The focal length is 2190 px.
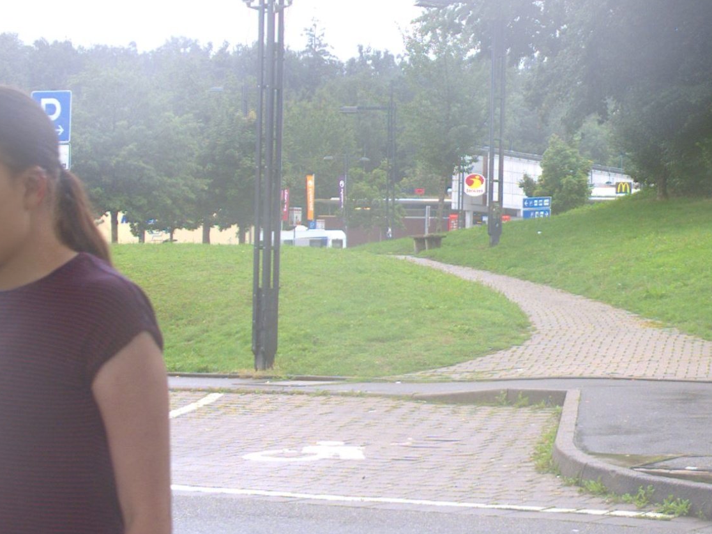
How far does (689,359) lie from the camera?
22371 mm

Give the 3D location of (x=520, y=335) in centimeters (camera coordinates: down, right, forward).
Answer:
(78, 188, 2504)

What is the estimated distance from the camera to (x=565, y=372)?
848 inches

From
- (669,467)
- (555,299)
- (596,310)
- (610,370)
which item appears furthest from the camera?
(555,299)

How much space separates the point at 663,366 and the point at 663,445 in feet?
24.0

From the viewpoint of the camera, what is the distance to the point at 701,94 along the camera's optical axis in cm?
4505

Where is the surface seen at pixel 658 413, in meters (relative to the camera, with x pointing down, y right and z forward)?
(1.12, 2.32, 16.77)

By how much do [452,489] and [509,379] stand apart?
7751 millimetres

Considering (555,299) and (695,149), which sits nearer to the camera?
(555,299)

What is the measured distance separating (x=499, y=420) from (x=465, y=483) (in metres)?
4.12

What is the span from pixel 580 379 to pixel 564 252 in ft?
66.2

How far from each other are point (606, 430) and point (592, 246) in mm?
25622

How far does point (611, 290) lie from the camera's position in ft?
109

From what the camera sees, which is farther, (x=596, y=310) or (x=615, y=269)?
(x=615, y=269)

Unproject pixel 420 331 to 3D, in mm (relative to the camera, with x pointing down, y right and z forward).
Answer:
(733, 737, 25078)

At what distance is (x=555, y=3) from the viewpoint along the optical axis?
47.1 m

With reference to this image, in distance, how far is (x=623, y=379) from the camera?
20485 mm

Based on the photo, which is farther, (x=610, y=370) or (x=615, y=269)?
(x=615, y=269)

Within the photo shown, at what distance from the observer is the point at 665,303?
2923 cm

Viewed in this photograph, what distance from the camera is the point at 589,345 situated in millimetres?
24244

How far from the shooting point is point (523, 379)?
21.2 m

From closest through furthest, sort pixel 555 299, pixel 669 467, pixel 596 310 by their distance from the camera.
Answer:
pixel 669 467
pixel 596 310
pixel 555 299

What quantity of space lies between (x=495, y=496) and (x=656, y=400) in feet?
16.4
